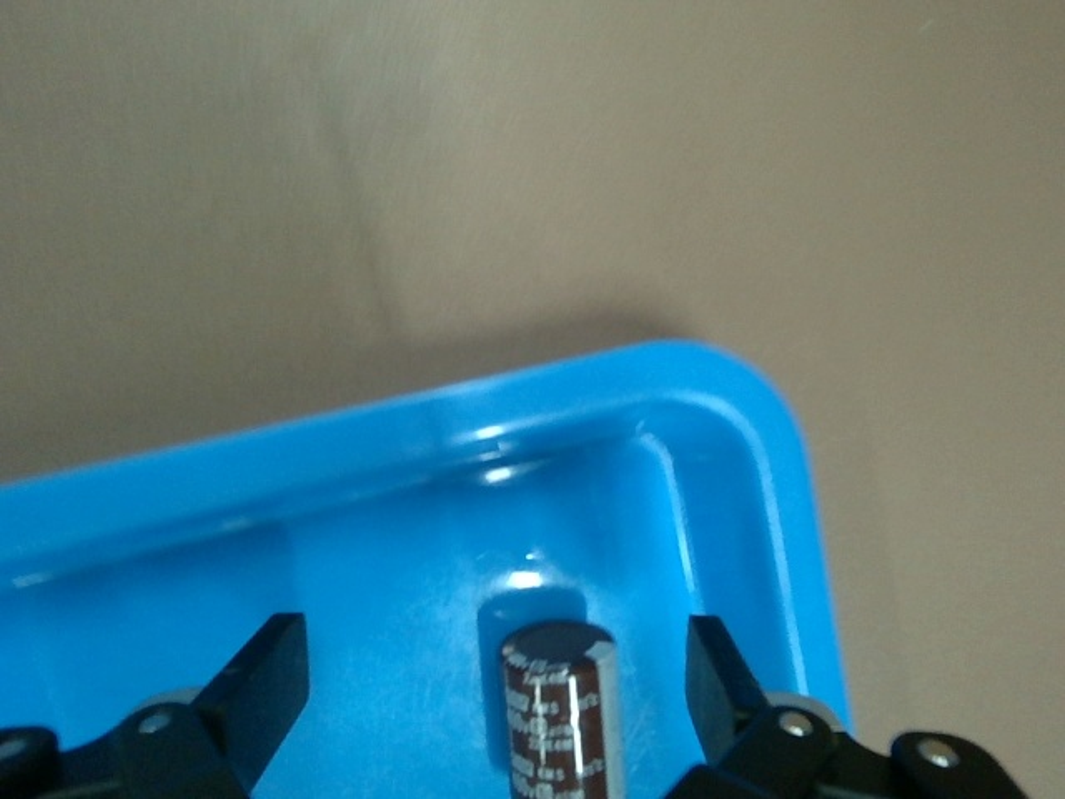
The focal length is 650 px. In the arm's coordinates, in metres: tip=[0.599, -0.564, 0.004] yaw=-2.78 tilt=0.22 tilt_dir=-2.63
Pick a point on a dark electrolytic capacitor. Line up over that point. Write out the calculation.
Dark electrolytic capacitor: at (559, 708)
Spot straight below the gripper: (497, 650)
Offset right in the image ≈ 0.011 m
Offset up in the image ≈ -0.006 m
Image right, in the arm's axes = (cos(yaw), sin(yaw)) = (cos(-2.78), sin(-2.78)) = (-0.935, -0.354)
Image up, in the arm's axes = (-sin(yaw), cos(yaw)) = (0.354, -0.935)
Move = offset right × image right + offset up × image up = 0.011 × (-0.935, -0.354) + (-0.006) × (0.354, -0.935) = (-0.012, 0.002) m
Goal = tip + move = (0.599, -0.564) + (-0.012, 0.002) = (0.587, -0.562) m
Distance to move = √((-0.012)² + 0.002²) = 0.012 m
Lined up before moving (within 0.02 m)? 0.012 < 0.02, so yes
